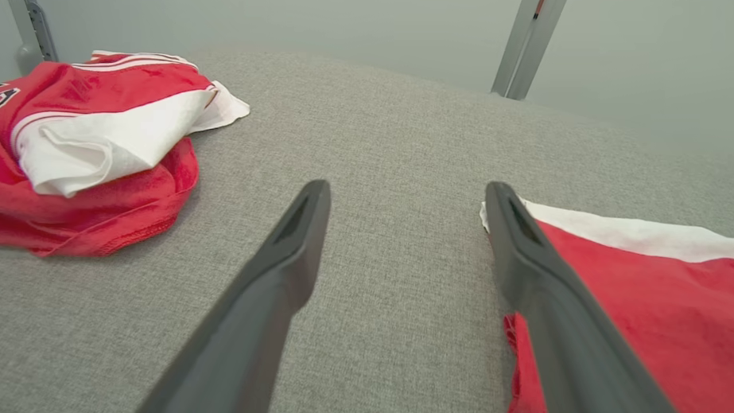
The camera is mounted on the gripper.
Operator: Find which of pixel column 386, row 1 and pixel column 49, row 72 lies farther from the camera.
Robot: pixel column 386, row 1
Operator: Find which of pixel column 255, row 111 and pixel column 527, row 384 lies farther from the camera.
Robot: pixel column 255, row 111
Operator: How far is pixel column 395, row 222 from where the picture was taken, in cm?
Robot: 26.5 cm
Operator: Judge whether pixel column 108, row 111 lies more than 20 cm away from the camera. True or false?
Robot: true
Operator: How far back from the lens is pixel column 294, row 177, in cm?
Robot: 28.7 cm
